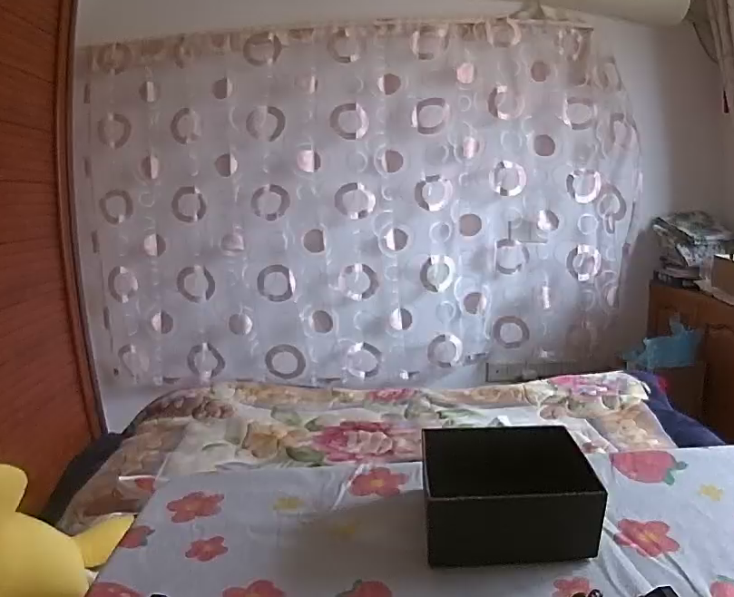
i need the depth for the surface at (x=422, y=266)
(Unit: m) Round it.

The estimated depth of the surface at (x=422, y=266) from the camera is 2.2 m.

I want to know how far the surface at (x=499, y=333) is from the surface at (x=91, y=12). (Unit: m) Round it.

The straight-line distance between the surface at (x=499, y=333) and the surface at (x=91, y=12) is 2.3 m.

Tell me the distance from the viewpoint to the surface at (x=499, y=333). (Unit: m) Round it.

From the viewpoint of this photo, the surface at (x=499, y=333) is 2.2 m away.

The surface at (x=19, y=543) vs the surface at (x=193, y=323): is the first one nearer the camera? Return a boolean.

True

How far back from the lens is the surface at (x=128, y=402) in m? Round it.

In camera coordinates, the surface at (x=128, y=402) has a depth of 2.2 m.

